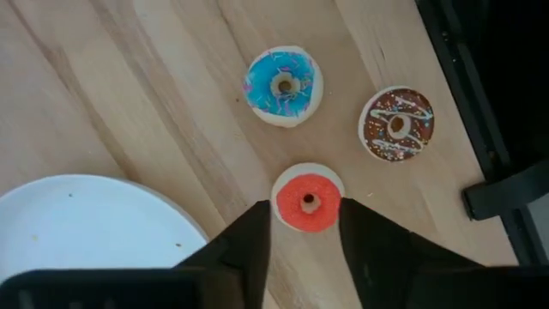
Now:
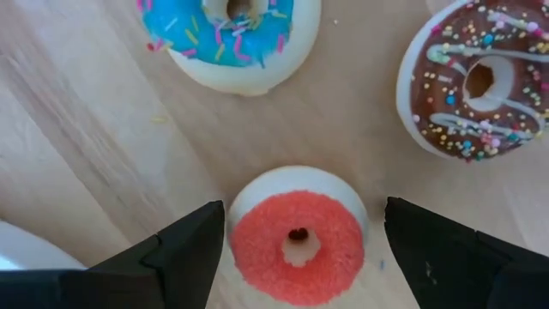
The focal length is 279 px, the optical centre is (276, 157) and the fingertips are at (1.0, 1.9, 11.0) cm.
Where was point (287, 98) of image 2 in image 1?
[305, 129]
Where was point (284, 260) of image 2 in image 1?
[302, 209]
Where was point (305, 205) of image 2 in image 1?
[313, 181]
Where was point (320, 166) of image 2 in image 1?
[320, 162]
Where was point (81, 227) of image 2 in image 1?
[188, 193]
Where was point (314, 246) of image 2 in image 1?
[317, 203]
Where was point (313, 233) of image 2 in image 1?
[316, 196]
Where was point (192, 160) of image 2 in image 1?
[253, 157]
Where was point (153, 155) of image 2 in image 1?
[232, 155]
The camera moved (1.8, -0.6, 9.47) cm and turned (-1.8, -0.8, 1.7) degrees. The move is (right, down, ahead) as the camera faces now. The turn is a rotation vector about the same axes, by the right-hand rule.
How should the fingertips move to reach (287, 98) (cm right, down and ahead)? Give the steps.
Same point in image 1: (305, 129)
Lens distortion: small
Without the rotation = (305, 129) rotated by (1.8, 0.8, -1.7) degrees = (308, 119)
Parallax in x = 308 − 287 = 21 px
Pixels from centre = 308 − 276 = 32 px
Depth = (focal length × move right − pixels from centre × move ahead) / parallax = (279 × 1.8 − 32 × 9.47) / 21 = (502.2 − 303.04) / 21 = 199.16 / 21 = 9.5 cm
Right of the camera = (x − centre x) × depth / focal length = (287 − 276) × 9.5 / 279 = 0.4 cm
Down from the camera = (y − centre y) × depth / focal length = (98 − 157) × 9.5 / 279 = -2.0 cm
Offset = (right, down, depth) − fingertips = (0.4, -2.0, 9.5) − (1.0, 1.9, 11.0) = (-0.6, -3.9, -1.5) cm
If I closed now, would that point be between the fingertips? no
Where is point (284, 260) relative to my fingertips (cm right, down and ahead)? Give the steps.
Same point in image 1: (302, 209)
Lens distortion: small
Without the rotation = (302, 209) rotated by (1.8, 0.8, -1.7) degrees = (307, 199)
Parallax in y = 199 − 260 = -61 px
Pixels from centre = 199 − 157 = 42 px
Depth = (focal length × move down − pixels from centre × move ahead) / parallax = (279 × (-0.6) − 42 × 9.47) / (-61) = (-167.4 − 397.74) / (-61) = -565.14 / (-61) = 9.3 cm
Right of the camera = (x − centre x) × depth / focal length = (284 − 276) × 9.3 / 279 = 0.3 cm
Down from the camera = (y − centre y) × depth / focal length = (260 − 157) × 9.3 / 279 = 3.4 cm
Offset = (right, down, depth) − fingertips = (0.3, 3.4, 9.3) − (1.0, 1.9, 11.0) = (-0.7, 1.5, -1.7) cm
If I closed now, would that point be between the fingertips? yes
